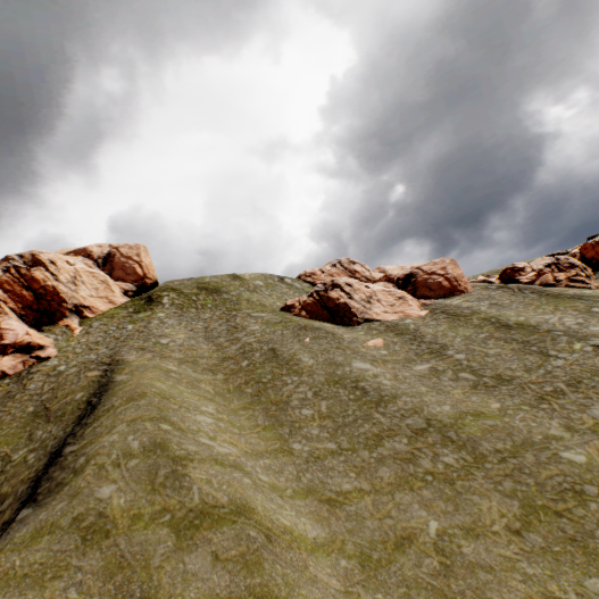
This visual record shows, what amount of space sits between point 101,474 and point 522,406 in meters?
24.3

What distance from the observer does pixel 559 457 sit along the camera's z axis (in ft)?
62.6

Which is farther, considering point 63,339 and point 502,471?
point 63,339

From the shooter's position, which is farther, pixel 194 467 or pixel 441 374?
pixel 441 374

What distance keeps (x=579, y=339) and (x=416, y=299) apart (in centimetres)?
1921

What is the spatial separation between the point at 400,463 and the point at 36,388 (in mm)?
32680

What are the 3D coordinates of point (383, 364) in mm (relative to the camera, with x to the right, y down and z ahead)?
(7228, 5632, 31620)

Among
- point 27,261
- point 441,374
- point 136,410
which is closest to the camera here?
point 136,410

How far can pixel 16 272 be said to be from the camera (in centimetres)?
4441

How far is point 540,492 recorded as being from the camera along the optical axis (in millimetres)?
17282

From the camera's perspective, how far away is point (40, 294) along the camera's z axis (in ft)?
148

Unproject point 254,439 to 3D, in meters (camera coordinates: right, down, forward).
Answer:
(-2.78, 8.53, 22.07)

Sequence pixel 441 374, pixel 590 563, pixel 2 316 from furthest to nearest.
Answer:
pixel 2 316, pixel 441 374, pixel 590 563

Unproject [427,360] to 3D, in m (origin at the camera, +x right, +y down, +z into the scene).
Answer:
(11.15, 5.38, 31.99)

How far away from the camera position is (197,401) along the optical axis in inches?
979

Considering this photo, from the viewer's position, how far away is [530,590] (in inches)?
520

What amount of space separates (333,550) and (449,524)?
5.43 m

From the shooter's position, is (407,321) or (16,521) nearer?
(16,521)

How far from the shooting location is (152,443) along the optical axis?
1741cm

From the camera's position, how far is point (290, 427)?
2365 cm

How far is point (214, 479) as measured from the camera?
15.9 m

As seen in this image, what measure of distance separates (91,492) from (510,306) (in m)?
40.3

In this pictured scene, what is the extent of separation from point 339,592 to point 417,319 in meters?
32.1
